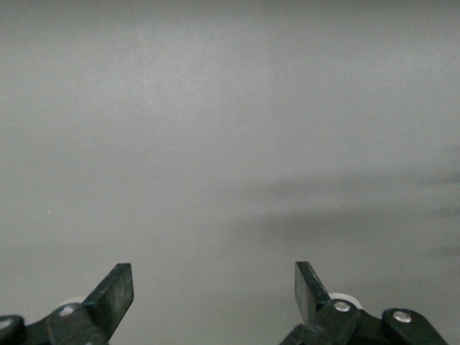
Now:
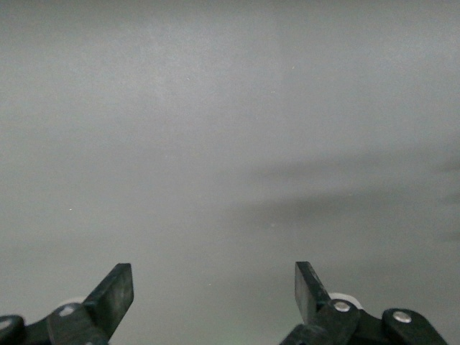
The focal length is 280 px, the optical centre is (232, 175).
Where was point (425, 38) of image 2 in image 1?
[412, 52]
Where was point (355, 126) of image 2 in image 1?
[343, 136]
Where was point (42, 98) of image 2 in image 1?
[26, 96]
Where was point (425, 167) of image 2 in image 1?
[413, 180]
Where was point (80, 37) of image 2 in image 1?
[68, 36]
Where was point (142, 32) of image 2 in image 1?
[132, 34]
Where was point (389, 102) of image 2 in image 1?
[377, 113]
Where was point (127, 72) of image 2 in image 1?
[115, 73]
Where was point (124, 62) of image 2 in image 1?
[112, 63]
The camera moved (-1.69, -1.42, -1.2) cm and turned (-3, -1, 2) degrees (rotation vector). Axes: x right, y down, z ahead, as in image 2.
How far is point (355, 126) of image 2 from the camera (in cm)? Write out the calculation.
In image 1: (343, 136)
Lens distortion: small
Corrected for the turn = (343, 136) rotated by (3, 1, -2) degrees = (348, 117)
Shift in y = 117 - 126 = -9 px, too small to triangulate
Depth: about 49.7 cm
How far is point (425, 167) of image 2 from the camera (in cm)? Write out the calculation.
In image 1: (413, 180)
Lens distortion: small
Corrected for the turn = (413, 180) rotated by (3, 1, -2) degrees = (420, 159)
Shift in y = 159 - 167 = -8 px, too small to triangulate
Depth: about 51.2 cm
